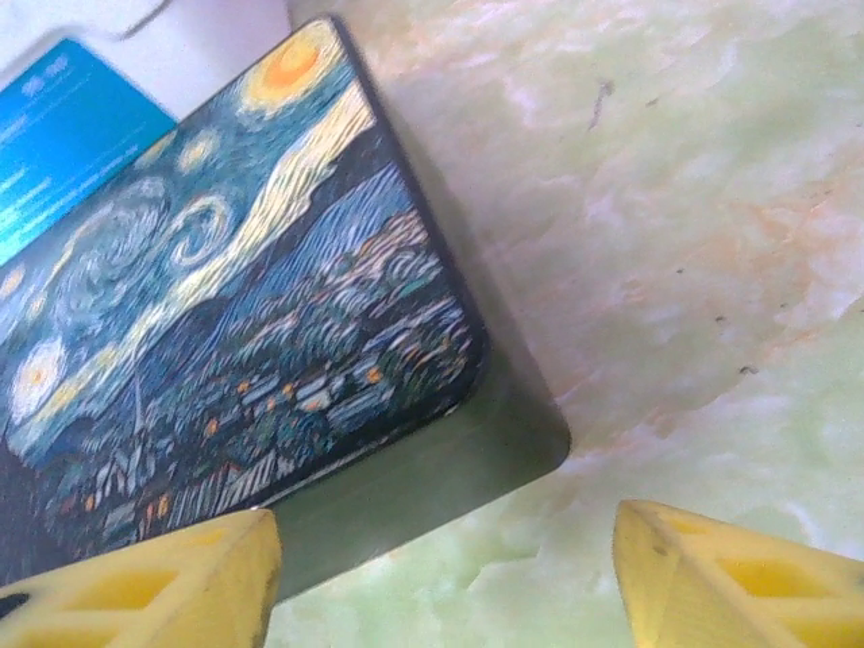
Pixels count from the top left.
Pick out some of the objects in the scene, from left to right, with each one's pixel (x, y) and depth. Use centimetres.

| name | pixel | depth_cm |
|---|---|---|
| blue card | [70, 122] | 26.8 |
| white plastic object | [180, 53] | 25.4 |
| starry night box | [267, 305] | 14.7 |

